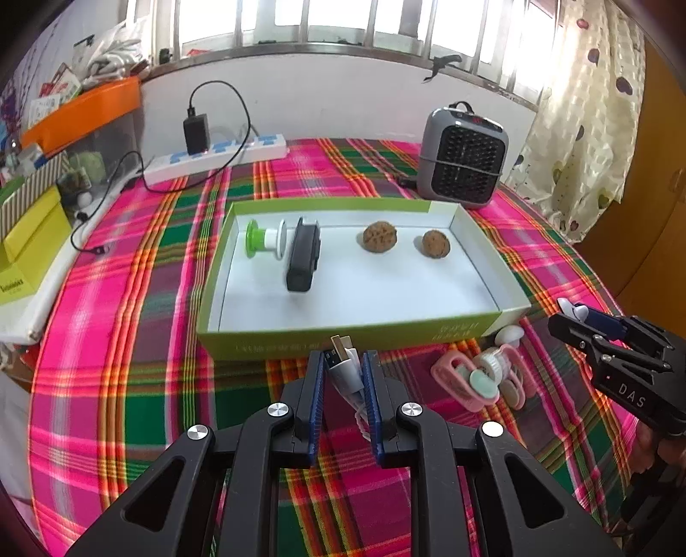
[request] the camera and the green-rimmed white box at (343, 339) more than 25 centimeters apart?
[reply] no
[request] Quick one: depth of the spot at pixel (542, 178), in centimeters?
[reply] Roughly 58 centimeters from the viewpoint.
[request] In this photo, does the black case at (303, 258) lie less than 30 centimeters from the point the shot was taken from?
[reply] yes
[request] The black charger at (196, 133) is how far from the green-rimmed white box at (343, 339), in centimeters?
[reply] Looks like 42 centimeters.
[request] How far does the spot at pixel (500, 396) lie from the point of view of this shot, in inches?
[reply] Close to 6 inches.
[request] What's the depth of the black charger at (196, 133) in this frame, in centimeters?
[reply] Estimated at 32 centimeters.
